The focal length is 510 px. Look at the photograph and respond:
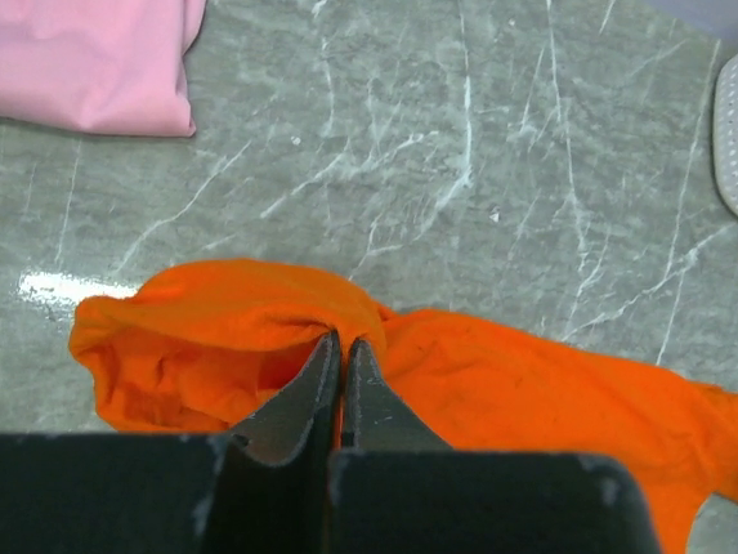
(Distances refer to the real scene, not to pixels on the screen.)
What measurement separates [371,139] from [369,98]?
0.115 feet

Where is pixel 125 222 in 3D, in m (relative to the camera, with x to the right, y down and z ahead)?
(-0.160, -0.036, 0.331)

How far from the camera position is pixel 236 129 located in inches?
14.46

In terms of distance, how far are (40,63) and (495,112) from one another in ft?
1.128

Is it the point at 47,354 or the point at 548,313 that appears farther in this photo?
the point at 548,313

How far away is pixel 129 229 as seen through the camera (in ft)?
1.085

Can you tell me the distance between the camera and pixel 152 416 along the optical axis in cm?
30.2

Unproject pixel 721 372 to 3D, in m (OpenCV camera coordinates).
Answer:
(0.349, 0.095, 0.490)

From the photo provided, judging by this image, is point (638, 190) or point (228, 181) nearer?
point (228, 181)

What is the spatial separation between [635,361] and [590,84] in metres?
0.270

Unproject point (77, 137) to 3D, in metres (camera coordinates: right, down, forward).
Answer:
(-0.191, -0.092, 0.330)

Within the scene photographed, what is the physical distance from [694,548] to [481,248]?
0.334 meters

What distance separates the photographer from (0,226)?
12.06 inches

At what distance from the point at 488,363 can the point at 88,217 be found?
294 mm

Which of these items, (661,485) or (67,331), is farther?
(661,485)

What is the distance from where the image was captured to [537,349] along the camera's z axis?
411mm

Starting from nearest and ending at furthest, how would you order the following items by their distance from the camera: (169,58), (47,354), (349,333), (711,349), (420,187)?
(349,333)
(47,354)
(169,58)
(420,187)
(711,349)

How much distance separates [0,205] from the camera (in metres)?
0.308

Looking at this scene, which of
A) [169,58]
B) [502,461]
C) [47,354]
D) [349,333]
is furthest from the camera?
[169,58]

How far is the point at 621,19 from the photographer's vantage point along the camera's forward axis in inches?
20.77

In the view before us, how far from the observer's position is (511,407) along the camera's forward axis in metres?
0.381

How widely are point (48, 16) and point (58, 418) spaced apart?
0.250 m

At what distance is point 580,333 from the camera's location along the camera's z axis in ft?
1.442
